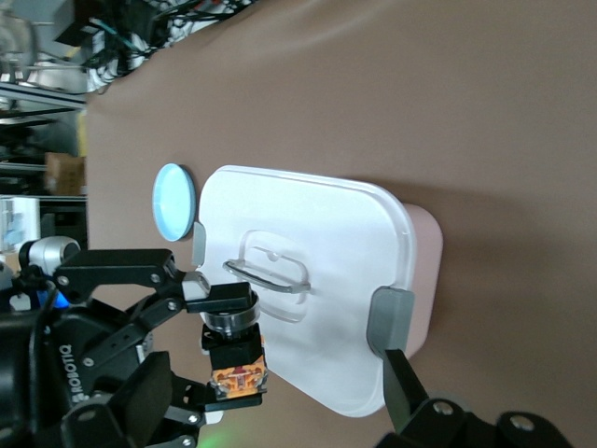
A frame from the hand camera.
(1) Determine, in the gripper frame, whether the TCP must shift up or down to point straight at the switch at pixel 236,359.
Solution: down
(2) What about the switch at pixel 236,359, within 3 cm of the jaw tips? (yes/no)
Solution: no
